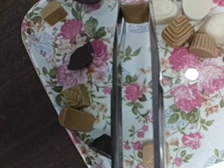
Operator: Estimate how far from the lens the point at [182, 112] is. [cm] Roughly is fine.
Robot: 19
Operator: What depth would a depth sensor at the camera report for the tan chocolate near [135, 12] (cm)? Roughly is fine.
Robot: 11
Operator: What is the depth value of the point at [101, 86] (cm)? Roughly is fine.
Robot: 21
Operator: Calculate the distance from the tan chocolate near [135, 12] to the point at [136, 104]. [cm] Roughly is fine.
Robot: 11
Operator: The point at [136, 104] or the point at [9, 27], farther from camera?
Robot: point at [9, 27]
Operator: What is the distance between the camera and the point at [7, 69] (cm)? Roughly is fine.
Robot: 25
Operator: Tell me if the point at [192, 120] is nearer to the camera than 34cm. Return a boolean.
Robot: true
